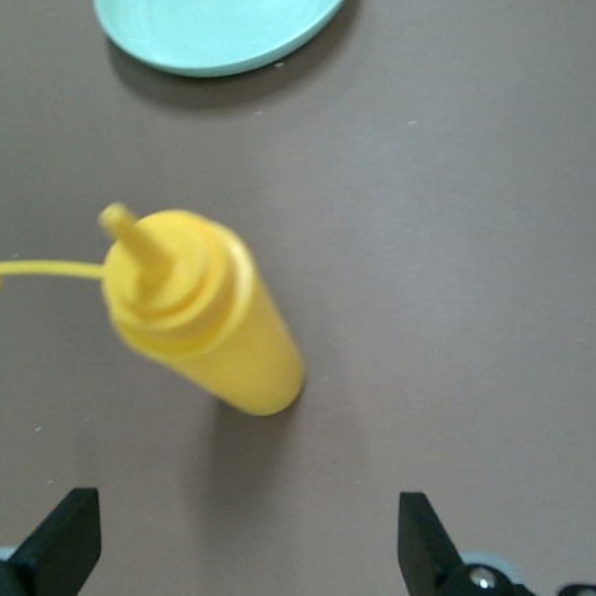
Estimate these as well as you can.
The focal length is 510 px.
how much to move the arm left or right and up or down so it lines up with the round mint-green plate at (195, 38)
Answer in centimetres.
=> left 5.4 and up 23.8
pointing at the yellow squeeze bottle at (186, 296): required horizontal and vertical move
Answer in centimetres.
=> left 1.8 and up 6.8
Forward gap along the gripper's axis between gripper tips and the round mint-green plate, in centimetres?
=> 23.4
